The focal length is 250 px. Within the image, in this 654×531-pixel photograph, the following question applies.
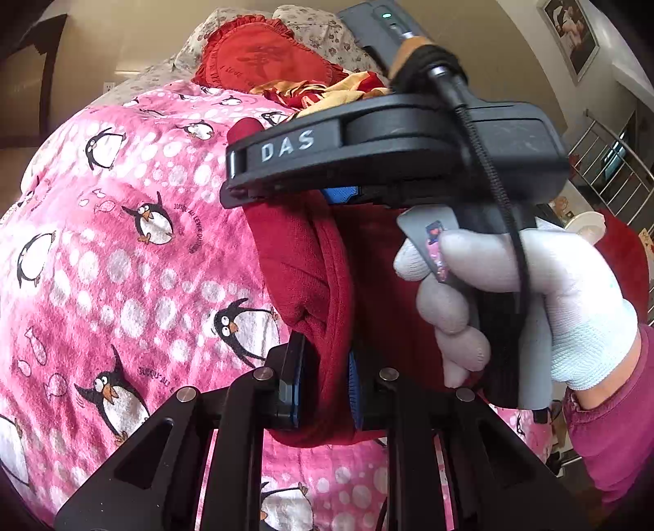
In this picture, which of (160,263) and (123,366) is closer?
(123,366)

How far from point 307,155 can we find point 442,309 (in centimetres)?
7.6

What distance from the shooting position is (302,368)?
86 millimetres

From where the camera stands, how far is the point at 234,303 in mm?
176

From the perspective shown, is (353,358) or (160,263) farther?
(160,263)

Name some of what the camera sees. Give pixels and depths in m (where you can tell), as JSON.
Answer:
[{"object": "pink penguin blanket", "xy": [122, 253], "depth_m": 0.134}, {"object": "maroon fleece garment", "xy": [310, 277]}]

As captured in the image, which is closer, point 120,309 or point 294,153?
point 294,153

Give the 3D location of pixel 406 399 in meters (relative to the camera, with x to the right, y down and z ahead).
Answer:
(0.025, 0.039, 0.064)

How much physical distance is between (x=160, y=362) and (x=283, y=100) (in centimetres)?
38.6

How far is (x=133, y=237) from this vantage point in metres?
0.144

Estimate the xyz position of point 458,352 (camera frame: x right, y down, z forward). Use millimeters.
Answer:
(59, 37, 95)

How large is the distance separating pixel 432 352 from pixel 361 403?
80mm

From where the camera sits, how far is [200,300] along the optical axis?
0.161 m

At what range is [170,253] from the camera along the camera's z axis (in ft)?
0.525

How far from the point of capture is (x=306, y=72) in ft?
1.739

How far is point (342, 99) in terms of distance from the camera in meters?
0.271

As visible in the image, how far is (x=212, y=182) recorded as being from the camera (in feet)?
0.683

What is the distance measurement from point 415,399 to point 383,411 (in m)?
0.010
